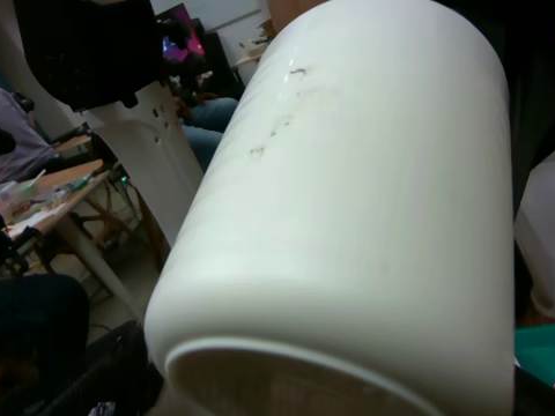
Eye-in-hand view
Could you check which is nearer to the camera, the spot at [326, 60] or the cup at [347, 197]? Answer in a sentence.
The cup at [347, 197] is nearer the lens.

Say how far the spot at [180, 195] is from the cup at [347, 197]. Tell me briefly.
Roughly 30.9 cm.

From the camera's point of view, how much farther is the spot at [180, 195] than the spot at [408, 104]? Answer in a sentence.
The gap is 28.1 cm.

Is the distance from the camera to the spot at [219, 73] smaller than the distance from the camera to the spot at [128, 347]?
no

